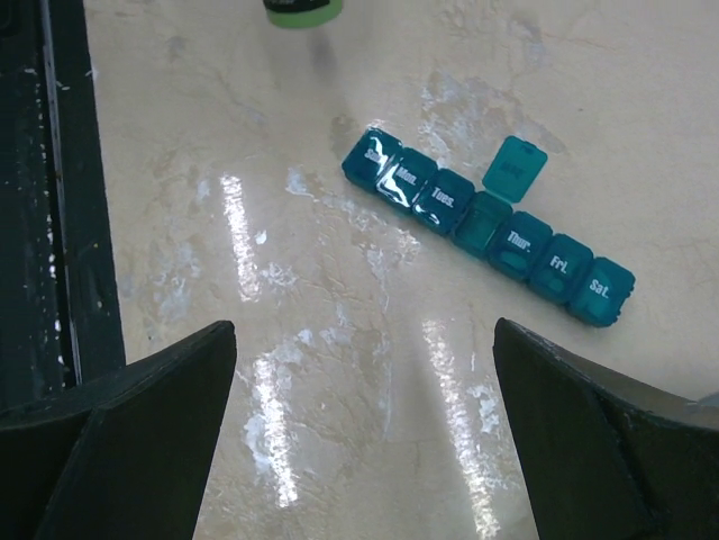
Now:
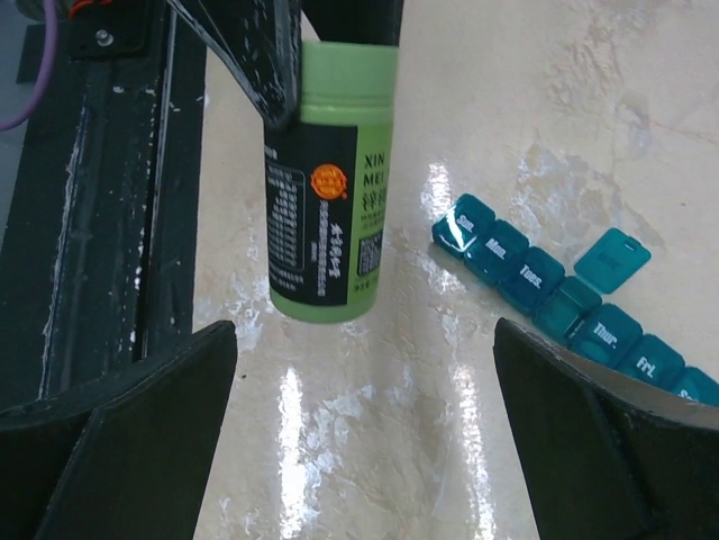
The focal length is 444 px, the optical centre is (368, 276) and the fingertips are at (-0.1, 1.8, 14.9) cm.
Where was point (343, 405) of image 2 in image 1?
[282, 354]
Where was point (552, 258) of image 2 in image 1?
[461, 177]
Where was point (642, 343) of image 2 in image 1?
[553, 243]
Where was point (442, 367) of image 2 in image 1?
[373, 300]
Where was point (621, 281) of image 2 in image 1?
[526, 187]
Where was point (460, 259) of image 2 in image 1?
[374, 193]
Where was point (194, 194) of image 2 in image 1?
[99, 173]
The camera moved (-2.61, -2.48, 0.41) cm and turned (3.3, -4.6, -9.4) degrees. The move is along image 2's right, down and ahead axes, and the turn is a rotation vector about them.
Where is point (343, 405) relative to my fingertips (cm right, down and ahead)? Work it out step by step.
In image 1: (282, 354)
Lens distortion: small
Corrected for the turn = (282, 354) rotated by (-3.3, 4.6, 9.4) degrees = (304, 367)
Disparity in x = 304 - 343 = -39 px
Pixels from centre = 304 - 368 = -64 px
Depth = (focal length · move right - pixels from centre · move ahead) / disparity = (444 · (-2.61) - (-64) · 0.41) / (-39) = (-1158.84 - (-26.24)) / (-39) = -1132.6 / (-39) = 29.0 cm
Right of the camera = (x - centre x) · depth / focal length = (343 - 368) · 29.0 / 444 = -1.6 cm
Down from the camera = (y - centre y) · depth / focal length = (405 - 276) · 29.0 / 444 = 8.4 cm
Offset = (right, down, depth) - fingertips = (-1.6, 8.4, 29.0) - (-0.1, 1.8, 14.9) = (-1.5, 6.6, 14.1) cm
Between the fingers? no
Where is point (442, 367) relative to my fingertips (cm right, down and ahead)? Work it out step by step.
In image 1: (373, 300)
Lens distortion: small
Corrected for the turn = (373, 300) rotated by (-3.3, 4.6, 9.4) degrees = (403, 329)
Disparity in x = 403 - 442 = -39 px
Pixels from centre = 403 - 368 = 35 px
Depth = (focal length · move right - pixels from centre · move ahead) / disparity = (444 · (-2.61) - 35 · 0.41) / (-39) = (-1158.84 - 14.35) / (-39) = -1173.19 / (-39) = 30.1 cm
Right of the camera = (x - centre x) · depth / focal length = (442 - 368) · 30.1 / 444 = 5.0 cm
Down from the camera = (y - centre y) · depth / focal length = (367 - 276) · 30.1 / 444 = 6.2 cm
Offset = (right, down, depth) - fingertips = (5.0, 6.2, 30.1) - (-0.1, 1.8, 14.9) = (5.1, 4.4, 15.2) cm
Between the fingers? no
